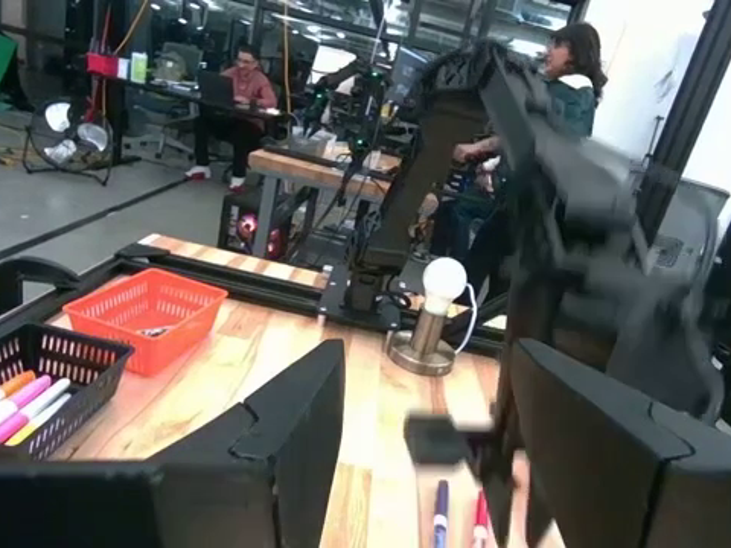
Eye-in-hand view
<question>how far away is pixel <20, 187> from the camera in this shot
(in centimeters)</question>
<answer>approximately 349.5 centimeters</answer>
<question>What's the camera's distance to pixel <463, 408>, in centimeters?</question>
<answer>approximately 60.6 centimeters</answer>
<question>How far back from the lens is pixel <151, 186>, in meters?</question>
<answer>approximately 4.207 meters</answer>
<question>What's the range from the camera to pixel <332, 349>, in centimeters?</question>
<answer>approximately 10.0 centimeters</answer>
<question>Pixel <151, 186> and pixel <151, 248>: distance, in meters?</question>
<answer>approximately 3.758 meters</answer>
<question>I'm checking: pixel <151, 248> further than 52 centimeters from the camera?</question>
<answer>yes</answer>
